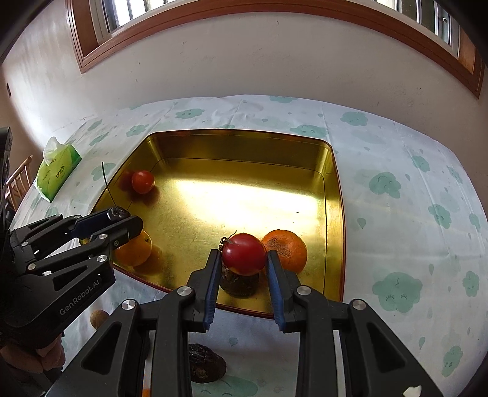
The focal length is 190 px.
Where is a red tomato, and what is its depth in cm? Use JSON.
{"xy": [244, 255], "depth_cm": 10.8}
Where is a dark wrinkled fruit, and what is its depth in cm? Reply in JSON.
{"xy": [207, 366], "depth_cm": 9.4}
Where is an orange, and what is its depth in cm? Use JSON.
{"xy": [290, 247], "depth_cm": 13.6}
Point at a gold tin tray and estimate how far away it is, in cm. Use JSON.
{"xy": [221, 182], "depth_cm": 22.3}
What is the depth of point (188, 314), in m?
0.067
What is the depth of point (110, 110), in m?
0.599
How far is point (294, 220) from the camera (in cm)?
18.6
